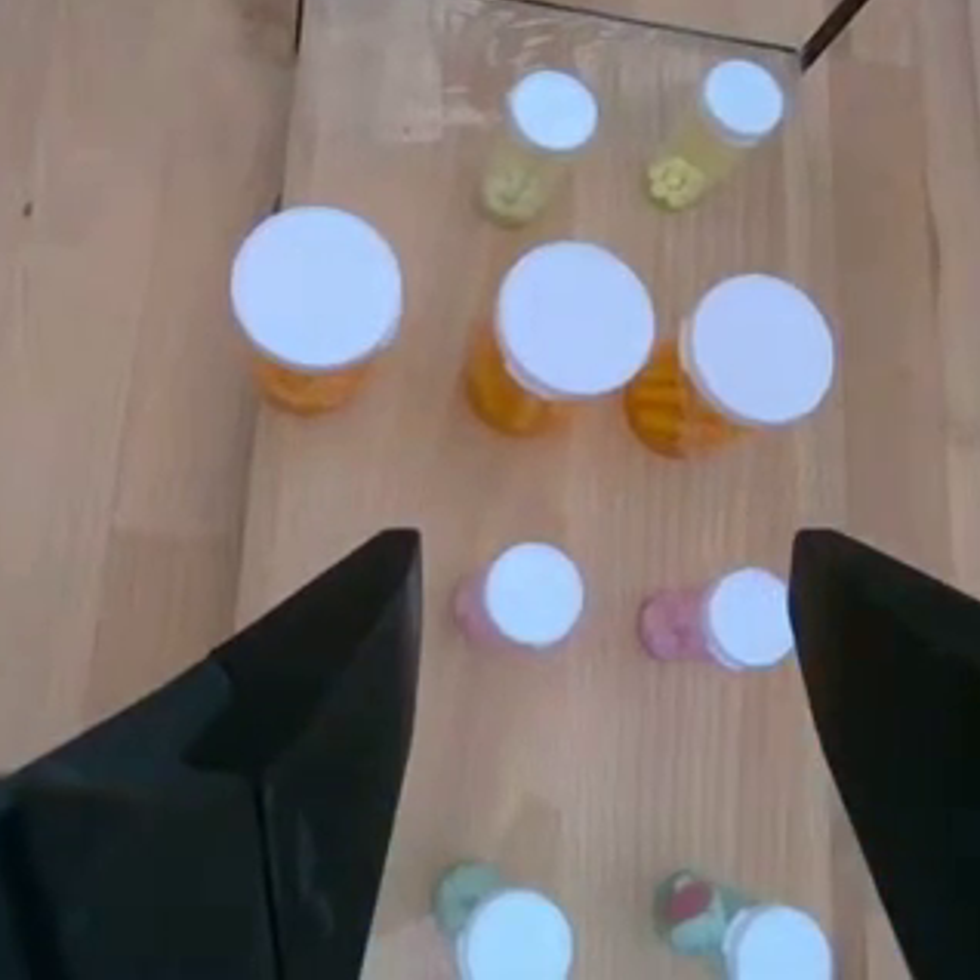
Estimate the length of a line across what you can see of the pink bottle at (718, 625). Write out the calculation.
Physical size ≈ 2.2 cm
Edges: (718, 580), (718, 664)
Apparent size = 664 - 580 = 84 px
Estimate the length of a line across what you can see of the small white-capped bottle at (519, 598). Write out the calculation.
Physical size ≈ 2.6 cm
Edges: (519, 543), (519, 645)
Apparent size = 645 - 543 = 102 px
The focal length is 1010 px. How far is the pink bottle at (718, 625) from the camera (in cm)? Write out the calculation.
Depth = focal length · physical size / apparent size = 1010 · 2.2 / 84 = 26.5 cm
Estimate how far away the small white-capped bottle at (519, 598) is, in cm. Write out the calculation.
Depth = focal length · physical size / apparent size = 1010 · 2.6 / 102 = 25.7 cm
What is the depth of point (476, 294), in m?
0.348
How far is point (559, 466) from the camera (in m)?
0.339
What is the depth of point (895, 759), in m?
0.084
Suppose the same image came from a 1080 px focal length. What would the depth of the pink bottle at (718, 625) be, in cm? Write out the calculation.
Depth = focal length · physical size / apparent size = 1080 · 2.2 / 84 = 28.3 cm
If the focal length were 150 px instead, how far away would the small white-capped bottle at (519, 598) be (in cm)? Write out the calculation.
Depth = focal length · physical size / apparent size = 150 · 2.6 / 102 = 3.8 cm
